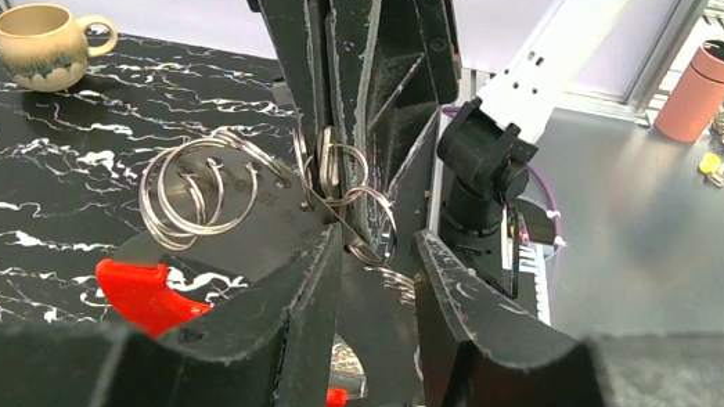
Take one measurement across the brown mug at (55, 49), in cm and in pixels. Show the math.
Actual span ≈ 10.8 cm
Opposite edges: (55, 6), (55, 90)
Span in pixels = 90 - 6 = 84 px
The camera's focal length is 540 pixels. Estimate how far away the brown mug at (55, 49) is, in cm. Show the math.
Depth = focal length · actual span / span in pixels = 540 · 10.8 / 84 = 69.4 cm
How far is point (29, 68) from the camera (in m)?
0.65
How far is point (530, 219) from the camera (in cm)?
62.9
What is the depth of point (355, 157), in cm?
15.8
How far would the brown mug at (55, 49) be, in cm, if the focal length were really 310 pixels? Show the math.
Depth = focal length · actual span / span in pixels = 310 · 10.8 / 84 = 39.9 cm
